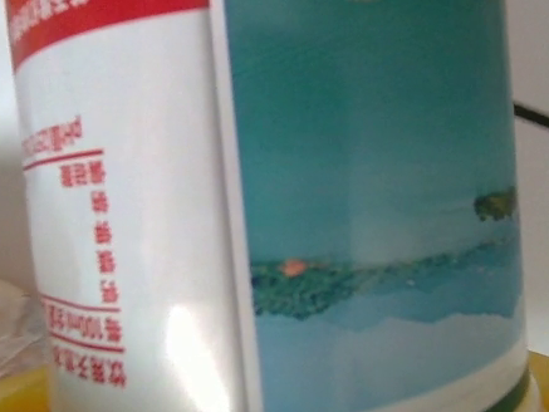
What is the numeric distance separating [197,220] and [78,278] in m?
0.018

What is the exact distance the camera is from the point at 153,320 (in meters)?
0.056

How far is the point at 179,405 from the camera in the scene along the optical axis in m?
0.056

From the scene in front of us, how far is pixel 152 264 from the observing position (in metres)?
0.056

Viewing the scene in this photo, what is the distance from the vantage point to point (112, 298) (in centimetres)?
5.8

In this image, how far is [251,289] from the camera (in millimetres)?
54

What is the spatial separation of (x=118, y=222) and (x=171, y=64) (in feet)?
0.061

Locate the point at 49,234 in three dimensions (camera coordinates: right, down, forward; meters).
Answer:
(-0.028, 0.003, 0.063)

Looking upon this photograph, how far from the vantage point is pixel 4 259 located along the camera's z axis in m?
0.141

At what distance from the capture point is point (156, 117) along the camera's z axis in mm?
54

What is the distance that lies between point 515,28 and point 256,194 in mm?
113

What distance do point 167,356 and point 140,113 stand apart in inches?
1.06

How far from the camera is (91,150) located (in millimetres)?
57

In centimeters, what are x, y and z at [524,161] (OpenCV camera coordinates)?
(6.8, -1.2, 13.2)

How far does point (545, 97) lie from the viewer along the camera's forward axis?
0.131 metres

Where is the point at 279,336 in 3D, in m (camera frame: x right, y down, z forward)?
(0.001, 0.014, 0.054)
